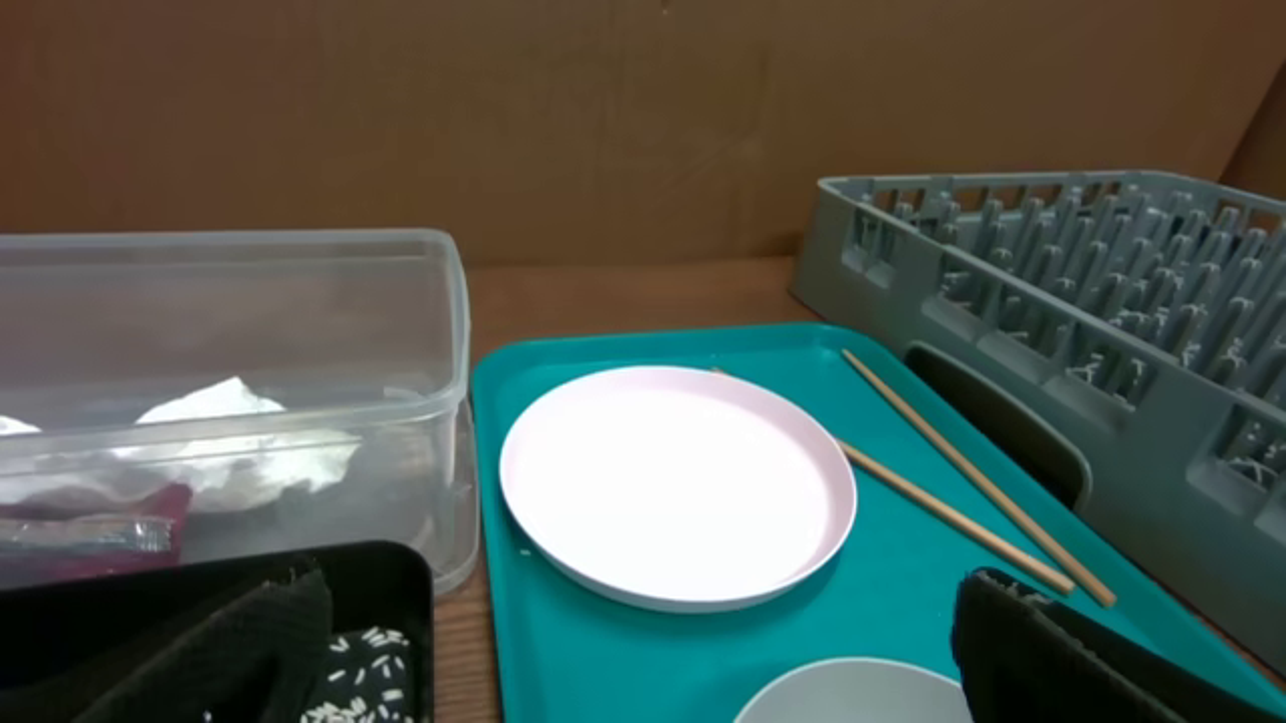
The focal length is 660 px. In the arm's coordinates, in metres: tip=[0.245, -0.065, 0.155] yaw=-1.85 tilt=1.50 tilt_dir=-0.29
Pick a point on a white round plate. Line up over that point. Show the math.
White round plate: pixel (680, 491)
Going straight down, the gripper lands: below the image
Error right in the image ≈ 0.034 m
Error up in the image ≈ 0.208 m
Image right, in the arm's axes = (cos(yaw), sin(yaw)) = (cos(-1.85), sin(-1.85)) = (-0.276, -0.961)
Image up, in the arm's axes = (-sin(yaw), cos(yaw)) = (0.961, -0.276)
Move = error right · image right + error up · image up = 0.034 · (-0.276, -0.961) + 0.208 · (0.961, -0.276) = (0.191, -0.090) m
Target = tip + move = (0.245, -0.065) + (0.191, -0.090) = (0.436, -0.155) m
Length of the move = √(0.191² + (-0.090)²) = 0.211 m
Lined up before moving (within 0.02 m)? 0.211 ≥ 0.02, so no
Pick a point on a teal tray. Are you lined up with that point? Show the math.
Teal tray: pixel (605, 661)
Going straight down, the gripper lands: below the image
Error right in the image ≈ -0.001 m
Error up in the image ≈ 0.106 m
Image right, in the arm's axes = (cos(yaw), sin(yaw)) = (cos(-1.85), sin(-1.85)) = (-0.276, -0.961)
Image up, in the arm's axes = (-sin(yaw), cos(yaw)) = (0.961, -0.276)
Move = error right · image right + error up · image up = -0.001 · (-0.276, -0.961) + 0.106 · (0.961, -0.276) = (0.102, -0.028) m
Target = tip + move = (0.245, -0.065) + (0.102, -0.028) = (0.347, -0.093) m
Length of the move = √(0.102² + (-0.028)²) = 0.106 m
Lined up (within 0.02 m)? 0.106 ≥ 0.02, so no
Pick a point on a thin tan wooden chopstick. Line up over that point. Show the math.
Thin tan wooden chopstick: pixel (1096, 589)
Going straight down, the gripper lands: below the image
Error right in the image ≈ 0.238 m
Error up in the image ≈ 0.156 m
Image right, in the arm's axes = (cos(yaw), sin(yaw)) = (cos(-1.85), sin(-1.85)) = (-0.276, -0.961)
Image up, in the arm's axes = (-sin(yaw), cos(yaw)) = (0.961, -0.276)
Move = error right · image right + error up · image up = 0.238 · (-0.276, -0.961) + 0.156 · (0.961, -0.276) = (0.084, -0.272) m
Target = tip + move = (0.245, -0.065) + (0.084, -0.272) = (0.329, -0.337) m
Length of the move = √(0.084² + (-0.272)²) = 0.285 m
Lined up before moving (within 0.02 m)? 0.285 ≥ 0.02, so no
